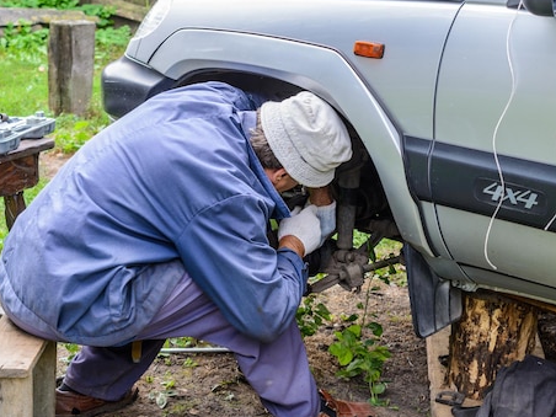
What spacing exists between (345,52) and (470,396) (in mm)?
1373

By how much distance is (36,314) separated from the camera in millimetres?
3207

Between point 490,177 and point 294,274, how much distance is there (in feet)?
2.30

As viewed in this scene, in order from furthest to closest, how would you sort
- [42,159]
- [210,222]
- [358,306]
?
[42,159], [358,306], [210,222]

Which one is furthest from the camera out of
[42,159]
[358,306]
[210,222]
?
[42,159]

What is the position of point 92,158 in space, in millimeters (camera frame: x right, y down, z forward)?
(-573, -156, 3254)

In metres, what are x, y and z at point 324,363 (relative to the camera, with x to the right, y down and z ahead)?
(0.19, 0.64, 4.32)

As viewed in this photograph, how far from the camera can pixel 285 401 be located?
138 inches

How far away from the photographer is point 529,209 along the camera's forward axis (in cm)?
314

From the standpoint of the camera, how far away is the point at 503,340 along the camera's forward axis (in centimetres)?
377

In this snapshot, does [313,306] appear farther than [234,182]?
Yes

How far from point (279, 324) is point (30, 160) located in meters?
1.43

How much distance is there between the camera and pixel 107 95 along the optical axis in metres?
4.25

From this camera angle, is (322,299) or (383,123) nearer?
(383,123)

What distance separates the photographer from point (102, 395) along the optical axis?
3.77 m

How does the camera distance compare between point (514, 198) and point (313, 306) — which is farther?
point (313, 306)

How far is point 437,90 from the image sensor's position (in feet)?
10.6

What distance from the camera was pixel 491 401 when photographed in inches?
138

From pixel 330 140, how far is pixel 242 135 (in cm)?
28

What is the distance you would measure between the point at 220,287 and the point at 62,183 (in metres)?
0.59

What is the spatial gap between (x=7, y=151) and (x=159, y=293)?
1.09 metres

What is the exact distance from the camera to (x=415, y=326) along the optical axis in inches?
145

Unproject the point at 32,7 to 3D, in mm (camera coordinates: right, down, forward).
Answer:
(-2525, -2063, 10845)
